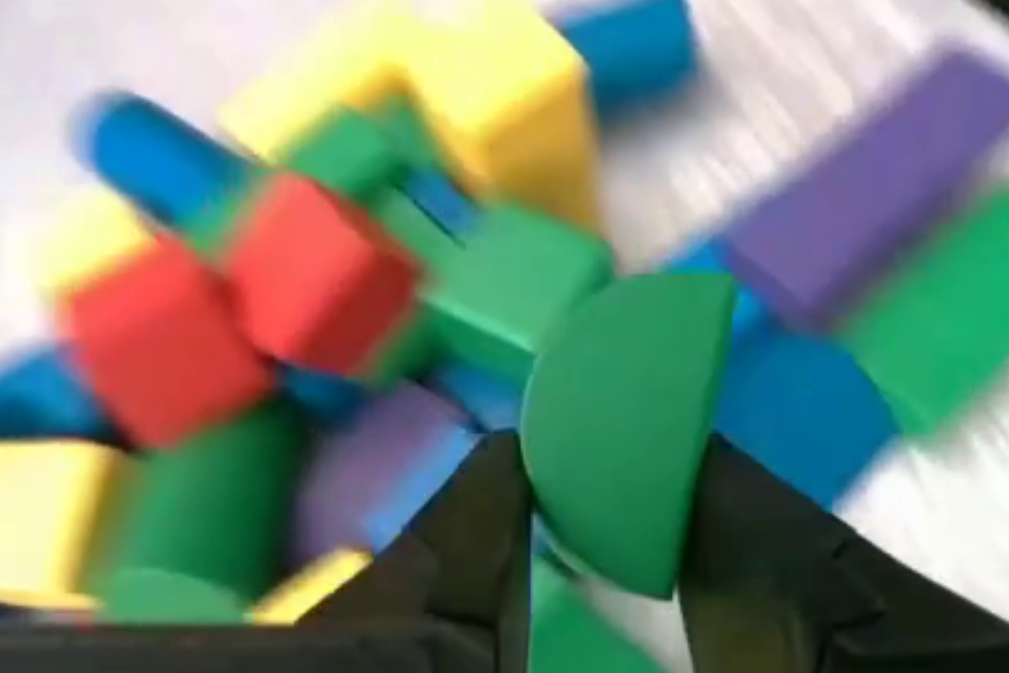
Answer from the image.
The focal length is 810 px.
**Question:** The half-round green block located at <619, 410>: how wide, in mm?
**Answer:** Best guess: 22 millimetres.

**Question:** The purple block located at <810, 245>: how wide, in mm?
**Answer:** Best guess: 28 millimetres.

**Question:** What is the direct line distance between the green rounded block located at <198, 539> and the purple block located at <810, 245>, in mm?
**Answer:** roughly 140 millimetres

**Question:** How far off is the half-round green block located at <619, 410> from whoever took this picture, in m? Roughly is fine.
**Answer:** Around 0.09 metres.

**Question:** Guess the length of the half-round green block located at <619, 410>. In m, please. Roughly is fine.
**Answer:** 0.04 metres, roughly.

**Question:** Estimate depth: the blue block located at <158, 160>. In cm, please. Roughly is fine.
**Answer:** That's 22 centimetres.

